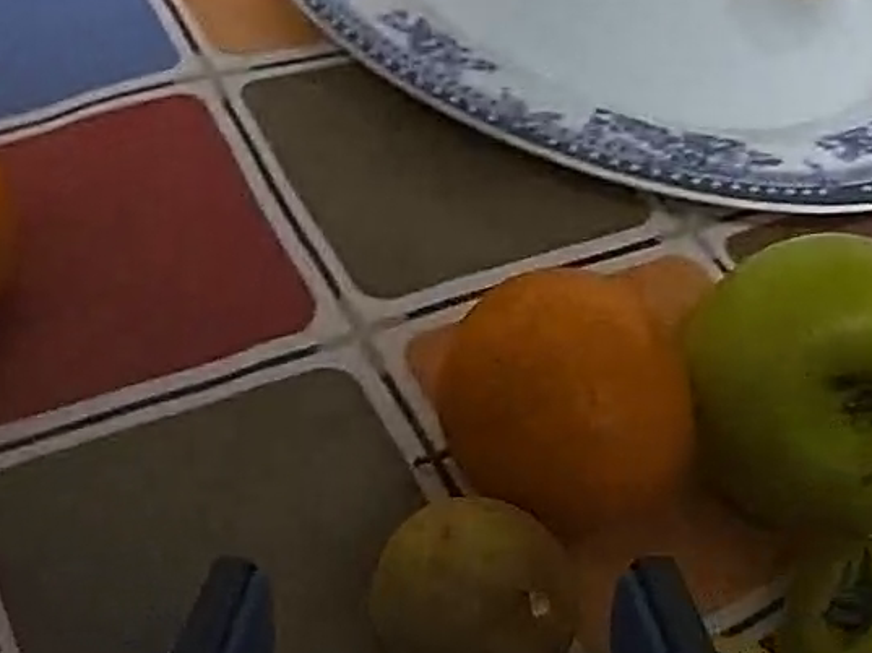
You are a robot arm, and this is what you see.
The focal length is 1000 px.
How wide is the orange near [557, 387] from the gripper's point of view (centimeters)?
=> approximately 3.6cm
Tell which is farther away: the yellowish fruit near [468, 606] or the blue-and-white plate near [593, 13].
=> the blue-and-white plate
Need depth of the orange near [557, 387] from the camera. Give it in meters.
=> approximately 0.139m
